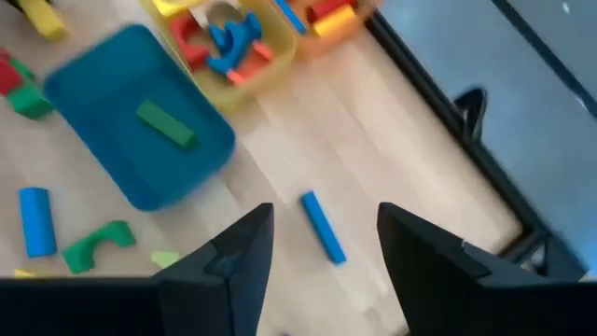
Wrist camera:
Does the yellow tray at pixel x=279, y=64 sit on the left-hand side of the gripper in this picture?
Yep.

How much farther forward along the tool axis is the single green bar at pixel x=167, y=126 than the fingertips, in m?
Roughly 0.266 meters ahead of the tips.

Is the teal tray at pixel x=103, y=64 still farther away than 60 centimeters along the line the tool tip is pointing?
Nope.

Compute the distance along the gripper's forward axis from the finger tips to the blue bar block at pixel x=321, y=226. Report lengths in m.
Approx. 0.215 meters.

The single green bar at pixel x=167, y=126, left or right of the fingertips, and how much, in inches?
That's 6.7 inches left.

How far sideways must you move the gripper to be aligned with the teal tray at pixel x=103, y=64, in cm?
Should be 23.6 centimeters left.

